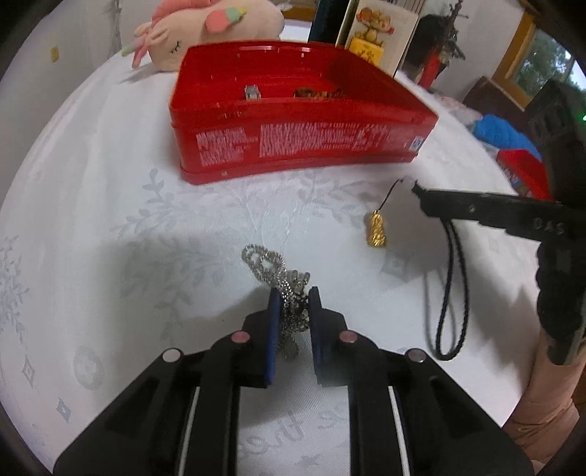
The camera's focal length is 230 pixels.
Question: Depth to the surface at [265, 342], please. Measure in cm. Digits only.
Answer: 8.0

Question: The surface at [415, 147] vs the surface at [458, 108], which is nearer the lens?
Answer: surface at [415, 147]

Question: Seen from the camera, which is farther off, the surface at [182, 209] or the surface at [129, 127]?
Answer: surface at [129, 127]

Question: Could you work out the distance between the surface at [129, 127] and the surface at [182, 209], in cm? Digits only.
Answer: 16.9

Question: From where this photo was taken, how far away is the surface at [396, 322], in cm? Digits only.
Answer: 13.6

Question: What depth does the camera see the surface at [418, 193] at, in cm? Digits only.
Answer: 14.5

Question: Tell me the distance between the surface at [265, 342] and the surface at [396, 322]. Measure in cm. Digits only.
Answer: 10.0

